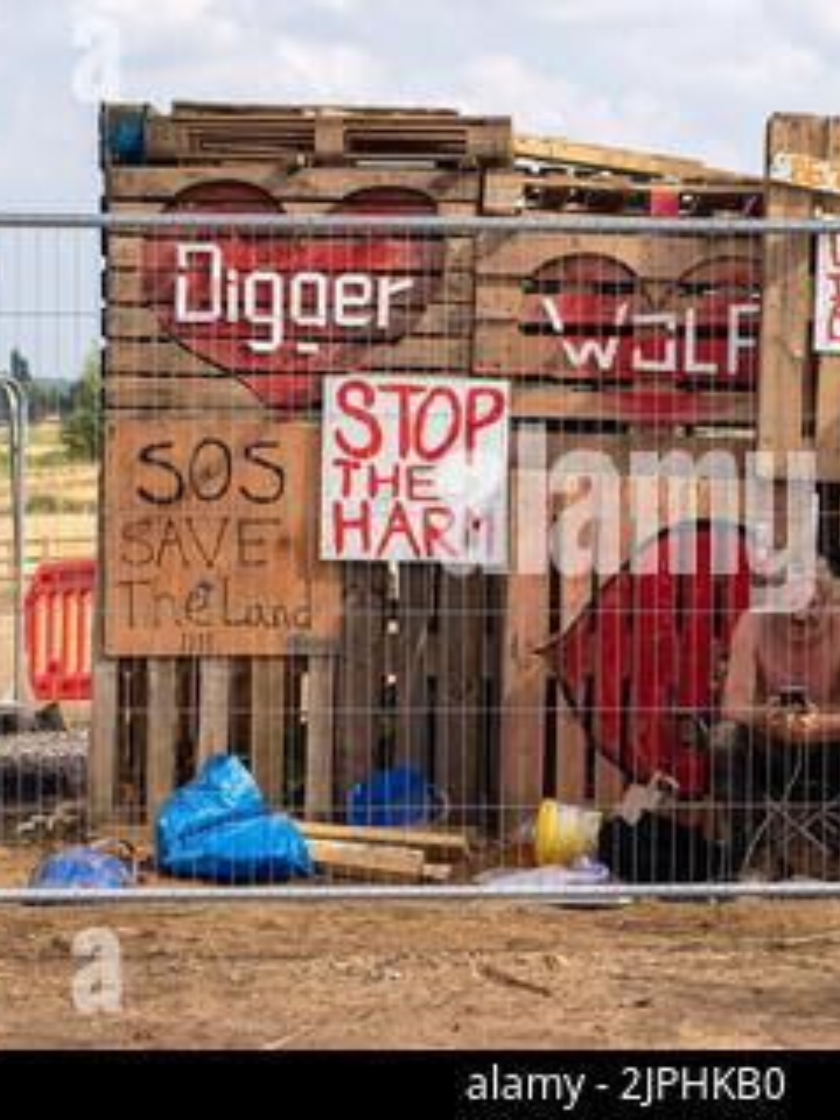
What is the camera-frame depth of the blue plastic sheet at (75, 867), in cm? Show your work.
Opposite edges: (33, 872), (131, 872)
True size across the line of sight: about 36.9 cm
Size in pixels = 131 - 33 = 98 px
Focal length: about 4370 px
Distance = focal length * true size / size in pixels = 4370 * 36.9 / 98 = 1645.4 cm
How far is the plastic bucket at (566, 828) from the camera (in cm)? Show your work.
Opposite edges: (532, 832), (599, 832)
True size across the line of sight: about 27.1 cm
Size in pixels = 599 - 532 = 67 px
Distance = focal length * true size / size in pixels = 4370 * 27.1 / 67 = 1767.6 cm
